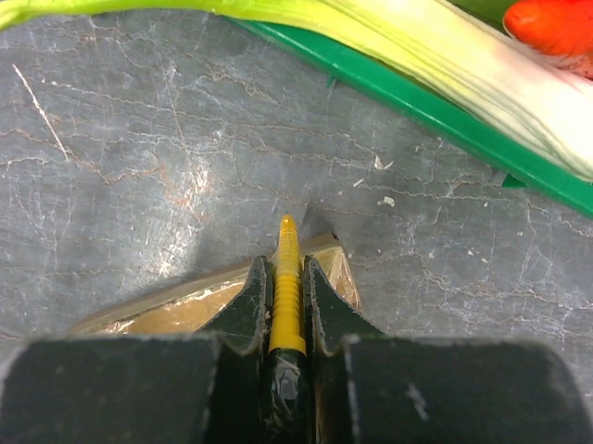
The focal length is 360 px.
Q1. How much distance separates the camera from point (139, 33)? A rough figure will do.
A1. Around 9 inches

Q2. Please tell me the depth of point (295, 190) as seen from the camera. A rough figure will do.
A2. Around 9 inches

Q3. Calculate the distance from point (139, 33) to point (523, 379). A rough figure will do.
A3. Around 10 inches

